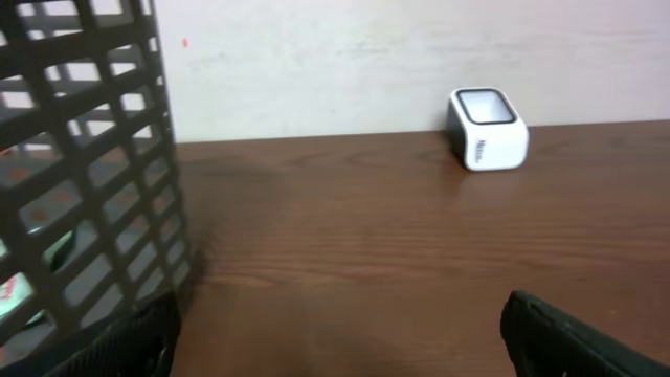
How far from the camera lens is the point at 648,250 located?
34.4 cm

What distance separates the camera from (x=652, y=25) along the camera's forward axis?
556mm

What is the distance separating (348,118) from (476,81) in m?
0.231

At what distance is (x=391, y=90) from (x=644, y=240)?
0.396 meters

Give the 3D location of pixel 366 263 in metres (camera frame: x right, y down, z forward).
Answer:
(0.029, 0.074, 0.339)

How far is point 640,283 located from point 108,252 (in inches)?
16.98

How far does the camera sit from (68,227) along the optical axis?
0.173 m

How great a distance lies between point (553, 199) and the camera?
1.403 ft

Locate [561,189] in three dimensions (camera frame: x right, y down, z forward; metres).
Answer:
(0.298, 0.000, 0.449)

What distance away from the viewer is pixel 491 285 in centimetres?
31.1

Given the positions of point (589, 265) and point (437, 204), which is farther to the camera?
point (437, 204)

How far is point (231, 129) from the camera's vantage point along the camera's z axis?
607 mm

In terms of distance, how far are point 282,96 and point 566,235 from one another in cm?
45.7

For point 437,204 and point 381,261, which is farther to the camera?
point 437,204

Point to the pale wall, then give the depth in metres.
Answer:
(315, 63), 0.557 metres

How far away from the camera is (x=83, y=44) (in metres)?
0.172

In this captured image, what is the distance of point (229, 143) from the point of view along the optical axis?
60.1 centimetres

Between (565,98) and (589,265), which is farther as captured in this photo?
(565,98)
